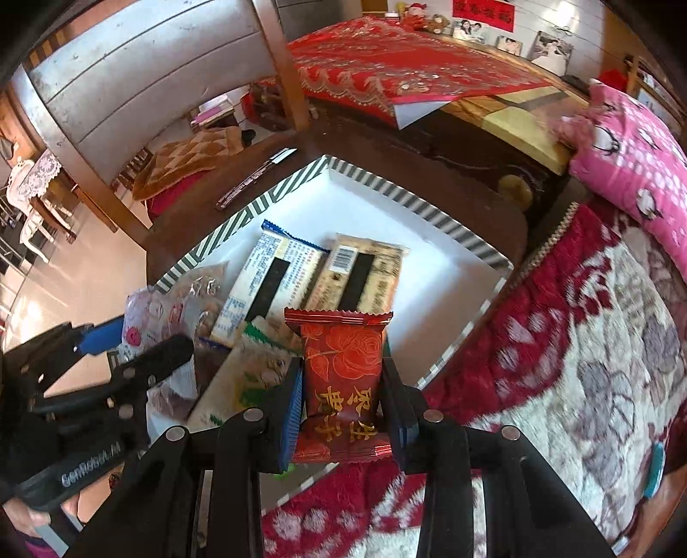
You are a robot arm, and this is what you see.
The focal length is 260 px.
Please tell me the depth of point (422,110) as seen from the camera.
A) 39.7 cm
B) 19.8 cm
A
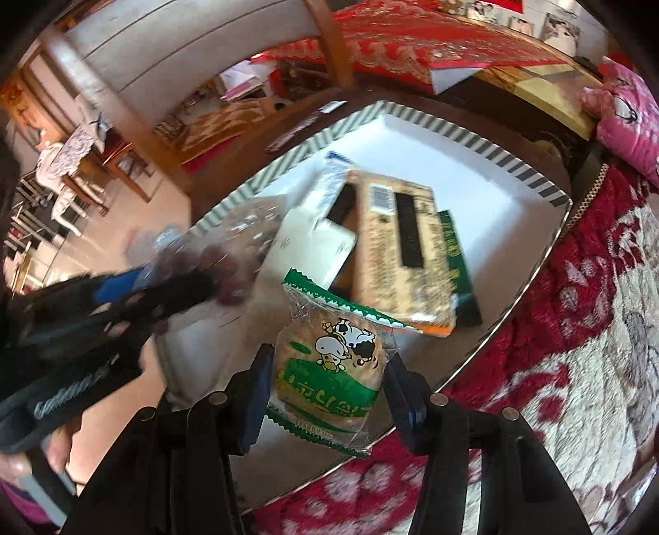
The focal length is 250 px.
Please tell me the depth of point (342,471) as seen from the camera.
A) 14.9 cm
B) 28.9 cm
A
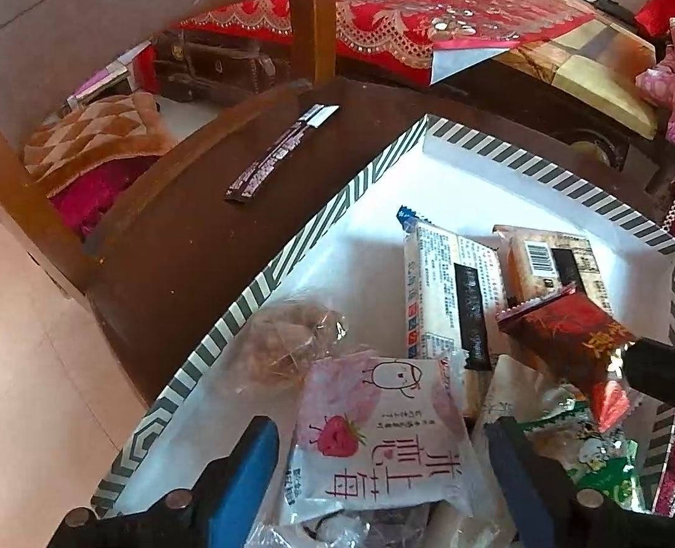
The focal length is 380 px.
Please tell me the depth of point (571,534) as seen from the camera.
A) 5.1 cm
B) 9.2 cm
A
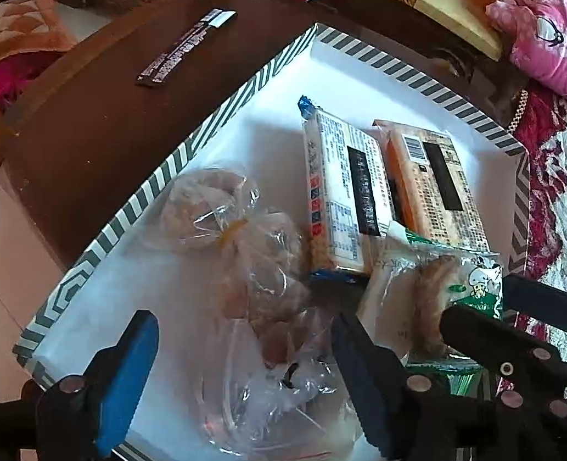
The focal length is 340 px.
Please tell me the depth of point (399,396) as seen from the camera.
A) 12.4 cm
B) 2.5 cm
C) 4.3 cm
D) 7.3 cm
D
